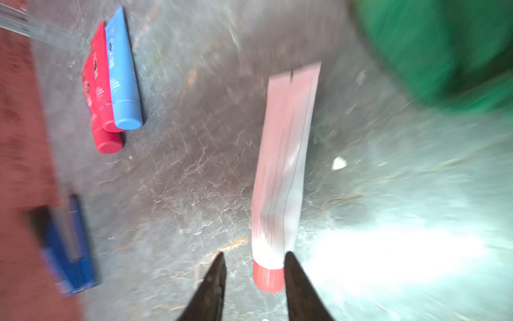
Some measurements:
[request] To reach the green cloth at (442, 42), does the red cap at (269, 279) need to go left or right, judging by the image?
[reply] Right
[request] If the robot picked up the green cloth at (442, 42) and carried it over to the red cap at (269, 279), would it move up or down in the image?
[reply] Down
